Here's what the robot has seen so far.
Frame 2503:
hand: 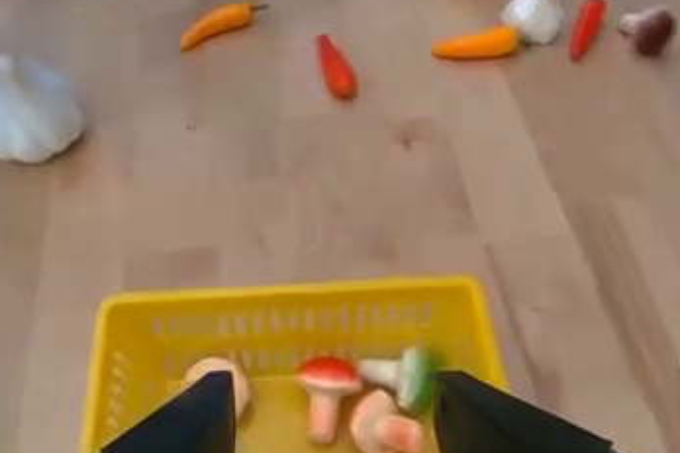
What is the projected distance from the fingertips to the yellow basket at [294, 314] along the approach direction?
5.8 inches

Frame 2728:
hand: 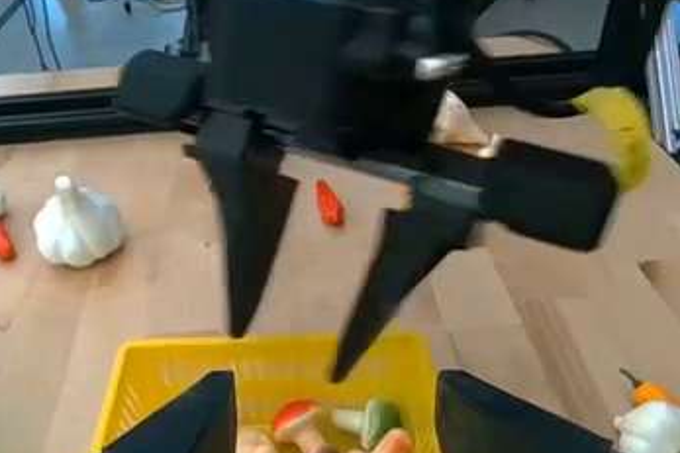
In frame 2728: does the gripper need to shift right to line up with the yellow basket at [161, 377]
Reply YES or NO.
NO

